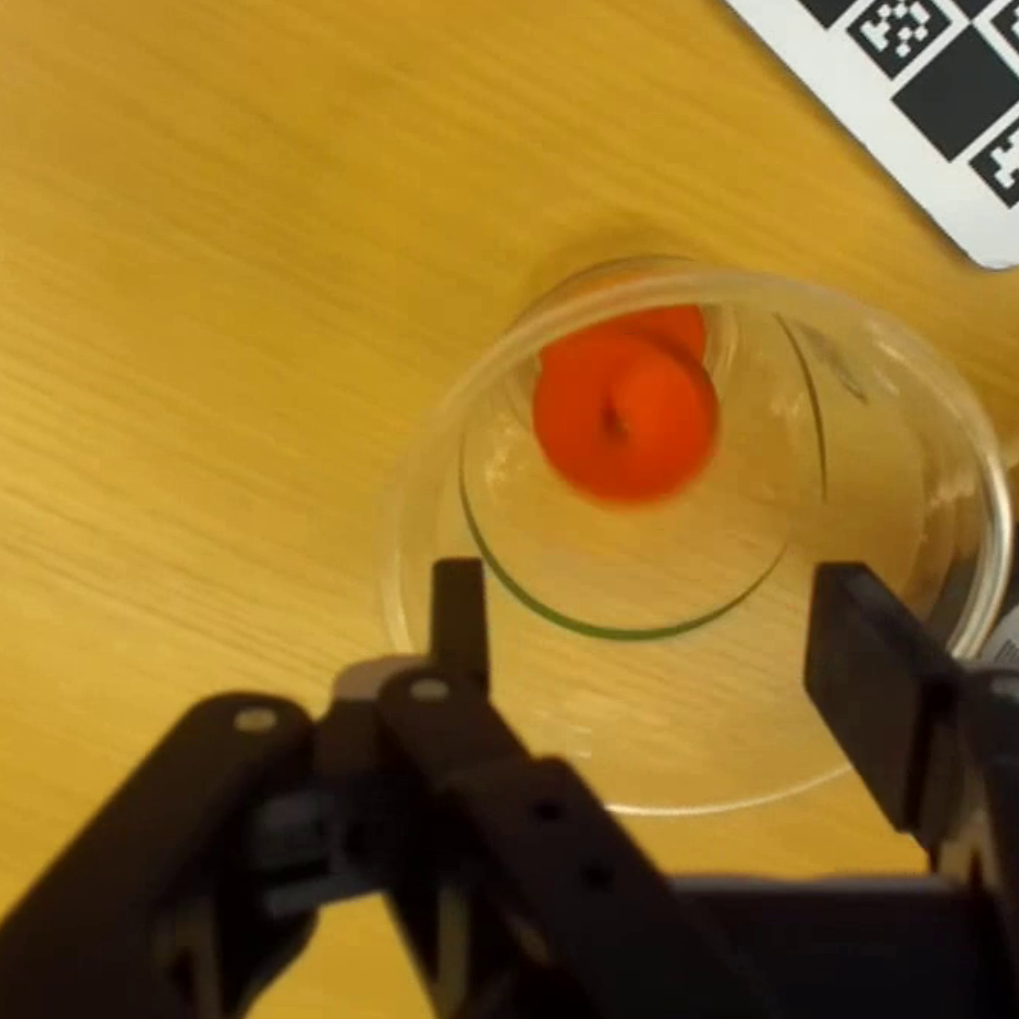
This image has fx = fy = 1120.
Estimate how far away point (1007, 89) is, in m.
0.232
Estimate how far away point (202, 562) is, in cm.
30.0
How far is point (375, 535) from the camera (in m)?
0.295
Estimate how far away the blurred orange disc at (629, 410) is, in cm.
24.1
